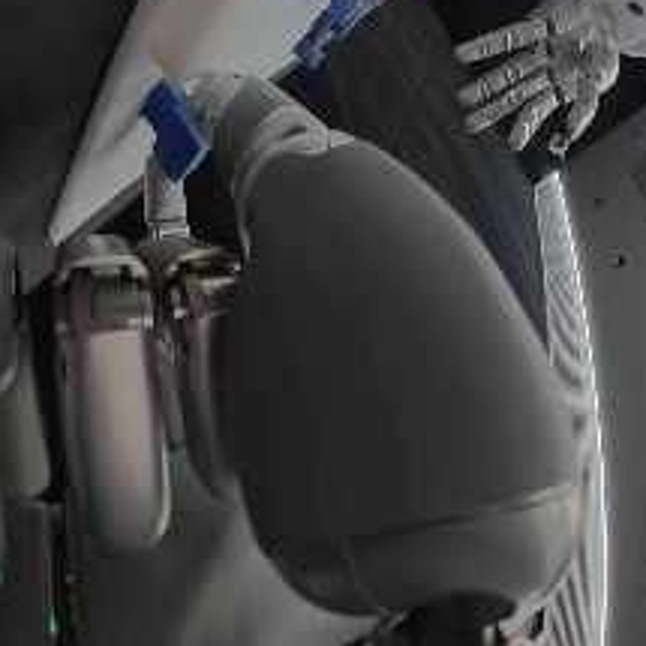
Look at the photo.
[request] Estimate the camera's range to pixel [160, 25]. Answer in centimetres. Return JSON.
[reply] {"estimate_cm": 7.9}
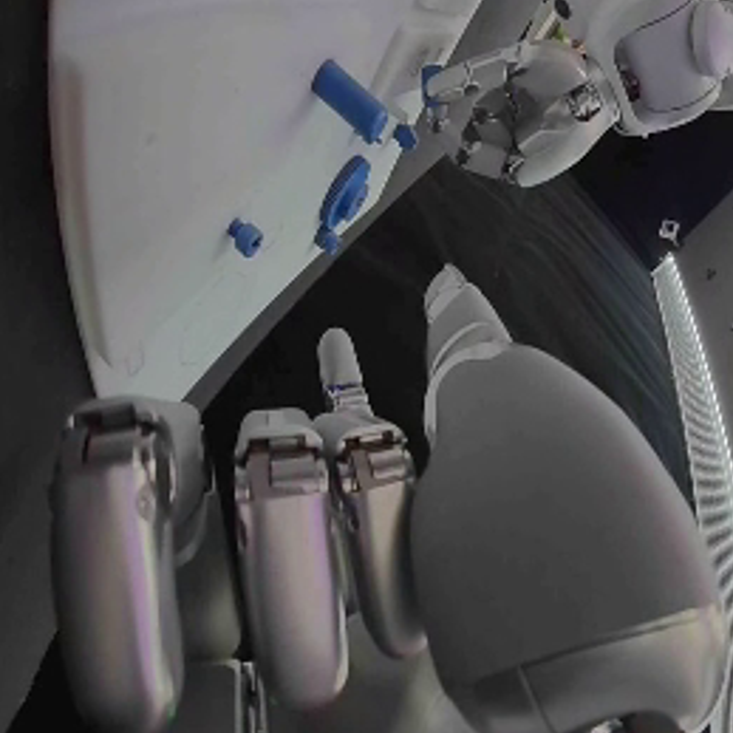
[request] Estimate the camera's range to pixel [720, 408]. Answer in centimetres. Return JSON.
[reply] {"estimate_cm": 136.8}
